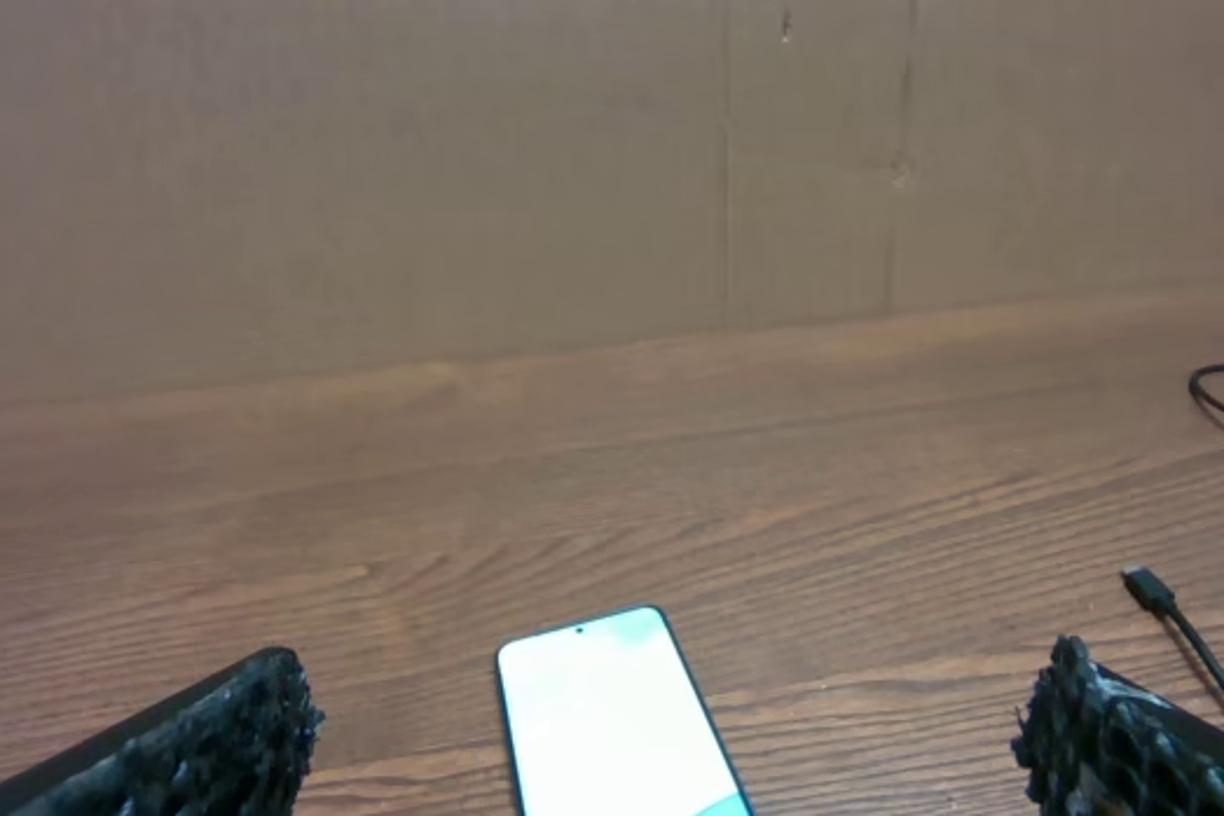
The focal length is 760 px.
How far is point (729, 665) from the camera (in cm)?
32.8
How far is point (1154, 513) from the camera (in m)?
0.409
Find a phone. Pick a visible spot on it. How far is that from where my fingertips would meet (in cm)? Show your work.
Where the fingertips would meet: at (674, 691), depth ≈ 9.5 cm
Phone: at (626, 779), depth ≈ 27.1 cm
Ahead = object depth - fingertip depth = 27.1 - 9.5 = 17.6 cm
Right of the fingertips ≈ -1.9 cm
Down from the fingertips ≈ 9.4 cm
Straight-line distance = √(ahead² + right² + down²) = √(17.6² + (-1.9)² + 9.4²) = 20.0 cm
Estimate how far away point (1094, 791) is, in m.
0.085
